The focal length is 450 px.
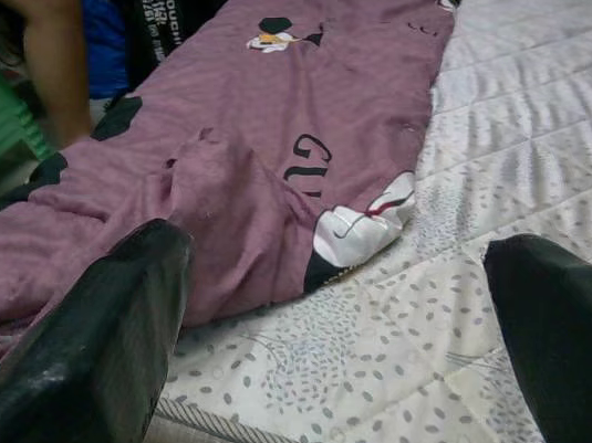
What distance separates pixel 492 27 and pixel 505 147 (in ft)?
1.227

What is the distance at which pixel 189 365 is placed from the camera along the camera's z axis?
332 mm

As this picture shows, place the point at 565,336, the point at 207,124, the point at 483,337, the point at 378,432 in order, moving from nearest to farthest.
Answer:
the point at 565,336
the point at 378,432
the point at 483,337
the point at 207,124

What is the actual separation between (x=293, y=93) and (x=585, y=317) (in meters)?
0.542

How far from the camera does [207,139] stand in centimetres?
35.2

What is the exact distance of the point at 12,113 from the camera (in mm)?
1101

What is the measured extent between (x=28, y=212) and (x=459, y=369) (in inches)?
15.35

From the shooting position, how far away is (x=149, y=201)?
0.301 metres

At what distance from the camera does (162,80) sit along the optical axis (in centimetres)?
63.3

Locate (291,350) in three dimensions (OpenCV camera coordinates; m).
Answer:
(-0.004, 0.097, 0.337)

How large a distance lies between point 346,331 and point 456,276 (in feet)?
0.363

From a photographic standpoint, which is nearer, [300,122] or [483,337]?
[483,337]

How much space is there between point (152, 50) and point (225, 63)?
0.693 m

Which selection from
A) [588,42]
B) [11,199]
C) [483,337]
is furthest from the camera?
[588,42]

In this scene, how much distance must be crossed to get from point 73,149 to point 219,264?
26.5 cm

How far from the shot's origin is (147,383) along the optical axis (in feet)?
0.250

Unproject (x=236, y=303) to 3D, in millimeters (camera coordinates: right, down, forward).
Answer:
(-45, 62, 337)

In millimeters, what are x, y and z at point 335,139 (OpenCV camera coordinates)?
(42, -87, 481)

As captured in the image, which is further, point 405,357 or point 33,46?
point 33,46

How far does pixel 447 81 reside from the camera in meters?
0.638

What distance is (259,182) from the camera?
0.361 m

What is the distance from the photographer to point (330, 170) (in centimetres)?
44.0

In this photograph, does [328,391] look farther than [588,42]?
No
